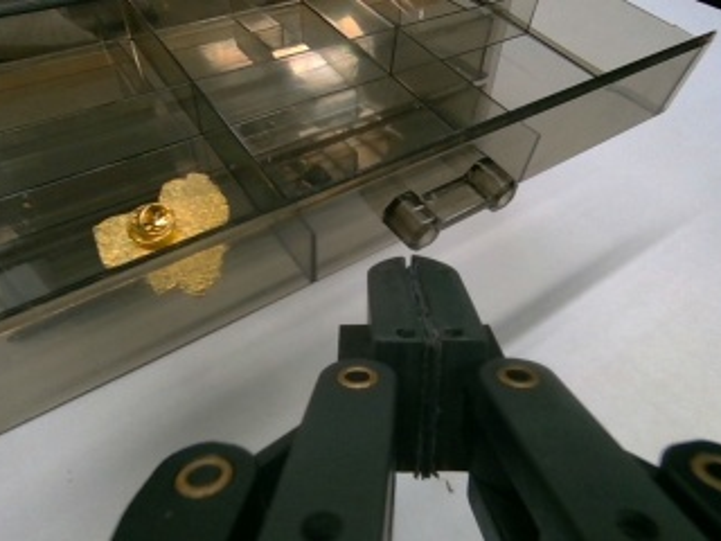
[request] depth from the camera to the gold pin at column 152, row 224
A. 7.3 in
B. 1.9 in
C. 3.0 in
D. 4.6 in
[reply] D. 4.6 in
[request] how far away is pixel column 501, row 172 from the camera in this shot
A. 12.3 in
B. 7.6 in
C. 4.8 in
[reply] C. 4.8 in
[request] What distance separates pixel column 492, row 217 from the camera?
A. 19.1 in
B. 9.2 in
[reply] B. 9.2 in
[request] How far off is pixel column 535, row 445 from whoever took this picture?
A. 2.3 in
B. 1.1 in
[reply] A. 2.3 in
